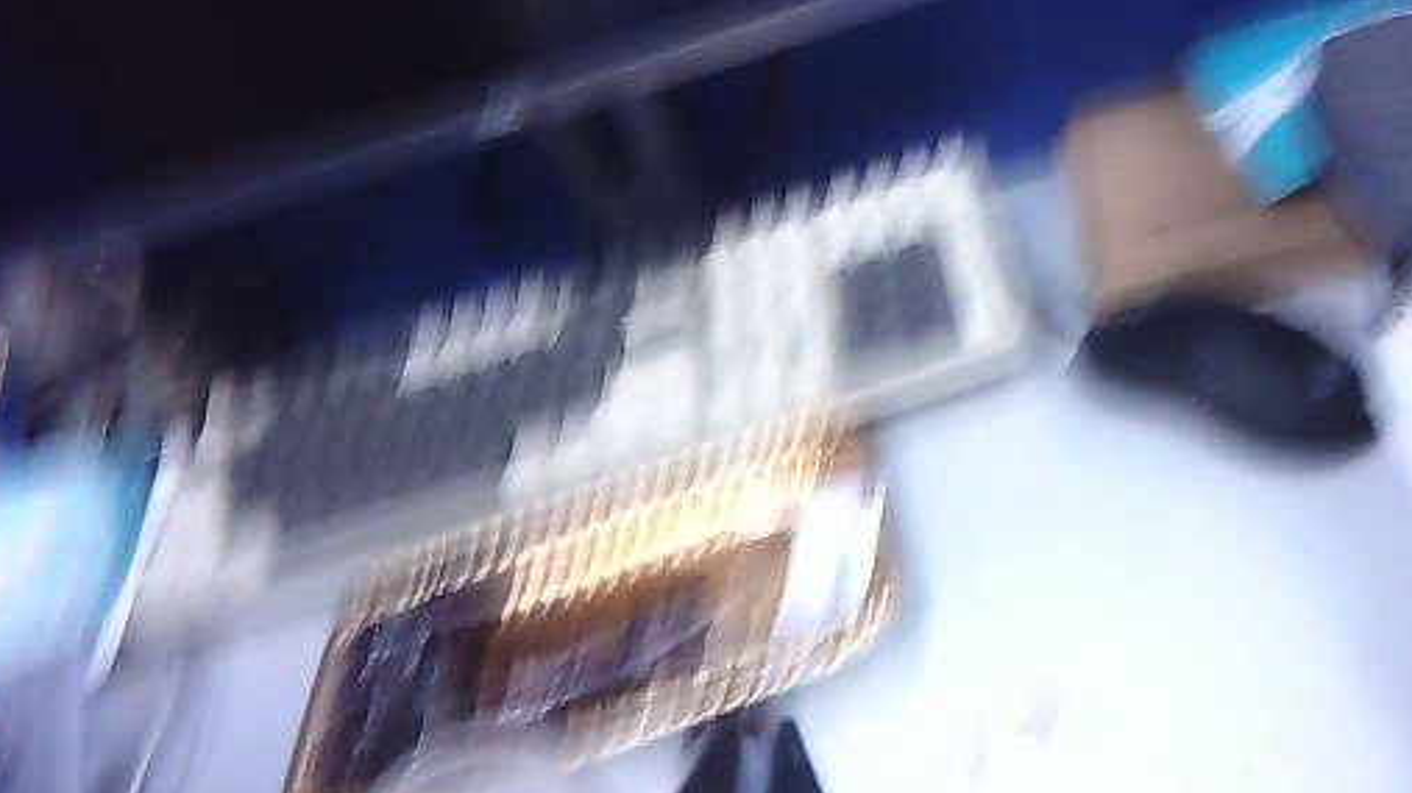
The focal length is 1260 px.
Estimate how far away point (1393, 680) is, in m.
0.378
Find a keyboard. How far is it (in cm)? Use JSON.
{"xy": [611, 357], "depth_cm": 61.2}
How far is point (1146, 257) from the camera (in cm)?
55.7
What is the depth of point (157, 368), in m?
0.690
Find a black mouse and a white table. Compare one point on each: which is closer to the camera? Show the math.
Black mouse: at (1226, 368), depth ~ 47.3 cm
White table: at (1193, 633), depth ~ 41.7 cm
Comparison: 41.7 < 47.3
Closer: white table
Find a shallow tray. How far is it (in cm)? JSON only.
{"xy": [594, 619], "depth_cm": 49.0}
